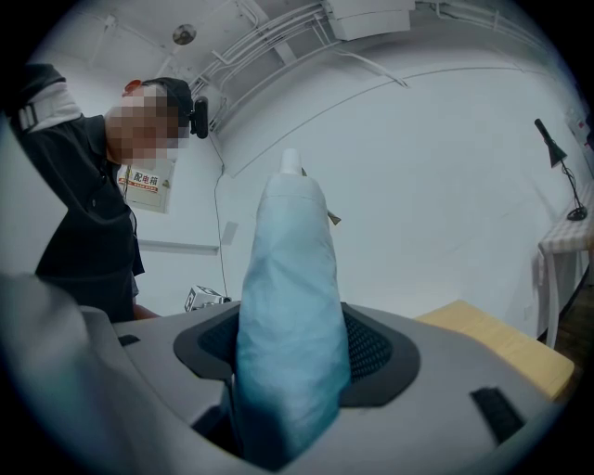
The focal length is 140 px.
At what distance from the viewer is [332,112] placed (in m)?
0.80

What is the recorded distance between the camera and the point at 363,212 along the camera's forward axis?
2.186 ft

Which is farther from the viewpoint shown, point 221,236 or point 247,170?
point 247,170

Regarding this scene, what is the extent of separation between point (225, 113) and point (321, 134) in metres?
1.25

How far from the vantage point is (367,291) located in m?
0.62

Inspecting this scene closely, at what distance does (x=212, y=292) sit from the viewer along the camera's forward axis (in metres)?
0.28

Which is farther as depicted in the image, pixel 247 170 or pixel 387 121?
pixel 247 170

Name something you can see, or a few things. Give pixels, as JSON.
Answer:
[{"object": "blue fabric", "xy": [290, 307]}]

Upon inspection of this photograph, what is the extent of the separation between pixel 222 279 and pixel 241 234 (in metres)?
0.37

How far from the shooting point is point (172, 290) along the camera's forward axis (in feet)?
2.02

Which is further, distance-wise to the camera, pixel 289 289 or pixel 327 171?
pixel 327 171

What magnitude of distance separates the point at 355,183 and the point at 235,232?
3.045ft

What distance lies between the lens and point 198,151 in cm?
103.7

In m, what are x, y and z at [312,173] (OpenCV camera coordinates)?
(0.089, -0.383, 0.822)

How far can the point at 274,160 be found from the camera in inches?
38.50

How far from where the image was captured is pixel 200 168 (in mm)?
1021

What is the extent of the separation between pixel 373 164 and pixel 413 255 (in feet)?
1.67

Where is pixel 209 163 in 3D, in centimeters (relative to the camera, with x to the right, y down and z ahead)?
(-84.1, -68.6, 111.8)
